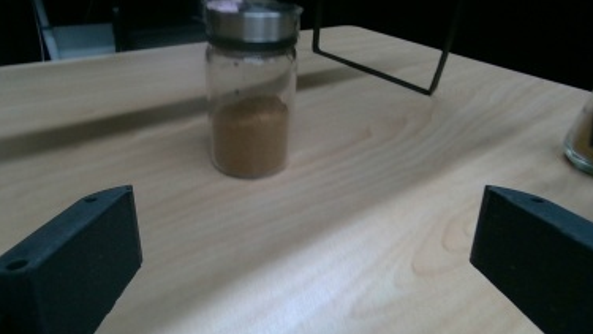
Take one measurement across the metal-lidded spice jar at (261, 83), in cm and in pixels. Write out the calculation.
Actual span ≈ 4.7 cm
Endpoints: (206, 83), (296, 83)
Apparent span = 296 - 206 = 90 px
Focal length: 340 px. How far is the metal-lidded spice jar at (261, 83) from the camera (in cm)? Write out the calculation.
Distance from the camera = focal length * actual span / apparent span = 340 * 4.7 / 90 = 17.8 cm
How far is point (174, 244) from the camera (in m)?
0.14
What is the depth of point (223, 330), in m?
0.11
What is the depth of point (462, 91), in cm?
34.0
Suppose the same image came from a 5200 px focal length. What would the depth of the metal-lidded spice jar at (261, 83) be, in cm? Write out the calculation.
Distance from the camera = focal length * actual span / apparent span = 5200 * 4.7 / 90 = 271.6 cm
